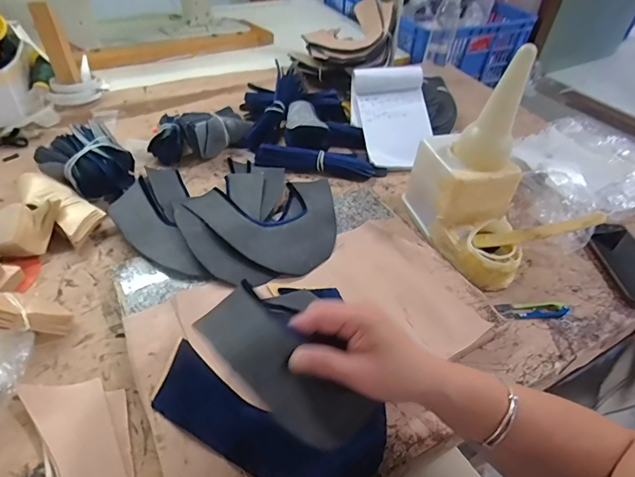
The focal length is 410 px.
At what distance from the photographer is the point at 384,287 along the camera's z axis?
1.662 ft

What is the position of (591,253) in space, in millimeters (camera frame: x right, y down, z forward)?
(414, 23, 614)

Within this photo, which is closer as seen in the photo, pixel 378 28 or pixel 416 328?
pixel 416 328

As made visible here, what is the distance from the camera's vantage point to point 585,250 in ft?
2.011

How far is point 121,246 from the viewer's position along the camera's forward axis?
0.559 meters

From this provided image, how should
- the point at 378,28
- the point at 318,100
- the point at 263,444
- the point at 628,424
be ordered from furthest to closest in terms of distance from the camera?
the point at 378,28, the point at 318,100, the point at 628,424, the point at 263,444

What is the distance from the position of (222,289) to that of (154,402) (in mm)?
140

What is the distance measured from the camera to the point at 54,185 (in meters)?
0.584

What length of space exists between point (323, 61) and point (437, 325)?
0.647m

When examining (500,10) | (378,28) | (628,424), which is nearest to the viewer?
(628,424)

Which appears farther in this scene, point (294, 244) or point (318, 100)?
point (318, 100)

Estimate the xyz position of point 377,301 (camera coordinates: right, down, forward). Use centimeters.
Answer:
(7.3, 7.6, 49.4)

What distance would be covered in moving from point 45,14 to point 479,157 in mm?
713

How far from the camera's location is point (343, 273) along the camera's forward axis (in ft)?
1.698

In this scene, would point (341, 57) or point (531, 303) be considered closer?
point (531, 303)

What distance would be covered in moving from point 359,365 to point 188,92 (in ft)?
2.360

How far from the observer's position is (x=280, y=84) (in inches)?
30.52

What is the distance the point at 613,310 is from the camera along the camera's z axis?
1.767 ft

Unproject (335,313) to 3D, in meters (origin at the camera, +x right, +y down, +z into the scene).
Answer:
(0.014, 0.060, 0.326)

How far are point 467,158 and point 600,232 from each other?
0.990 ft

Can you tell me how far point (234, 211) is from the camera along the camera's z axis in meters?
0.563

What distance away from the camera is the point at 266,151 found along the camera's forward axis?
690 millimetres

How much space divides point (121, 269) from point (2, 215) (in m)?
0.171
